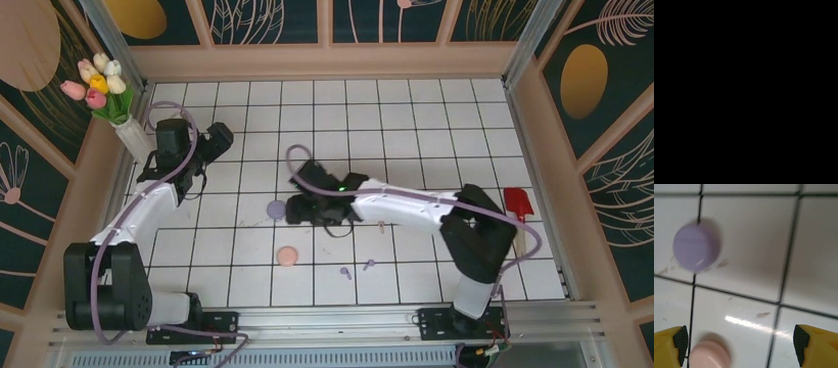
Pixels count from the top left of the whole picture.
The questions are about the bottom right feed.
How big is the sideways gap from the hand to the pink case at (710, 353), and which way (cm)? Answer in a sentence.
The left/right gap between the gripper fingers and the pink case at (710, 353) measures 3.1 cm to the left.
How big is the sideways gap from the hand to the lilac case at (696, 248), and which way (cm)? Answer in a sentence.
The left/right gap between the gripper fingers and the lilac case at (696, 248) measures 4.3 cm to the left.
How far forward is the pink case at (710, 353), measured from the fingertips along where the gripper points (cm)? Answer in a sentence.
Looking down the gripper's axis, the fingertips are behind the pink case at (710, 353) by 4.4 cm.
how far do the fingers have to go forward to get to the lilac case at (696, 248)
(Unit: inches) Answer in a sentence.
The approach-axis offset between the TCP and the lilac case at (696, 248) is 3.3 in.
